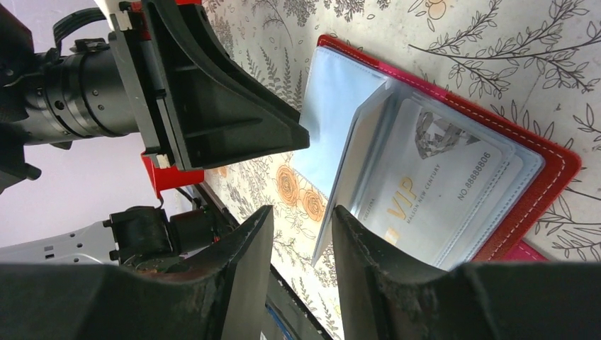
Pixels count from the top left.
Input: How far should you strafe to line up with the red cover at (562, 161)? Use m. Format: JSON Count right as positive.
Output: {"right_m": 0.096}
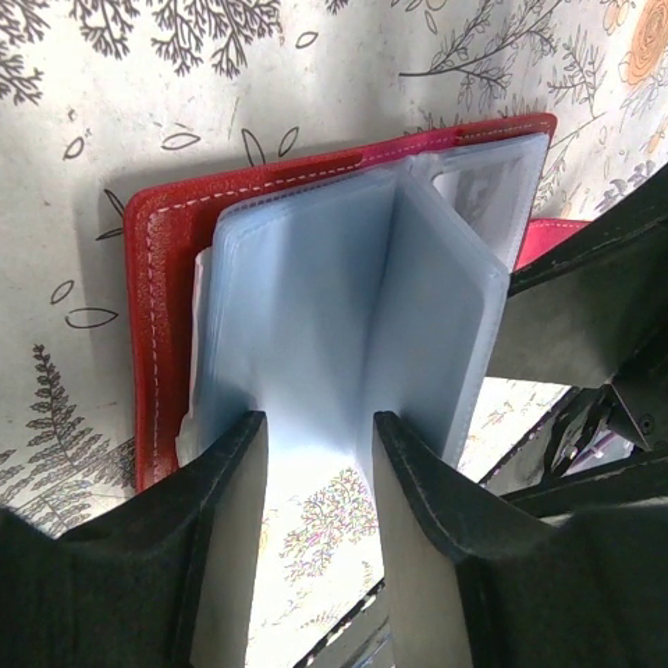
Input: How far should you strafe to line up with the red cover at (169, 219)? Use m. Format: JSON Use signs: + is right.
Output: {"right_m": -0.026}
